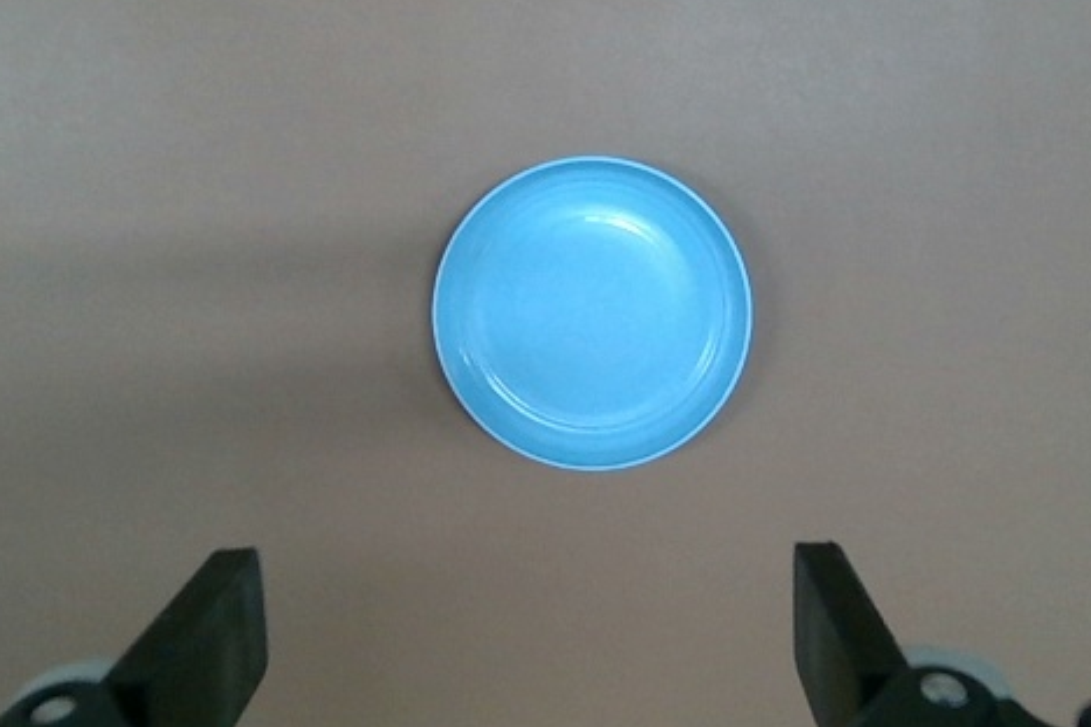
<question>Let's figure out how wide the blue plate is. I need it in inches.</question>
<answer>7.8 inches.</answer>
<question>What's the range from the camera to the blue plate? I need it in inches.</question>
<answer>22.6 inches.</answer>
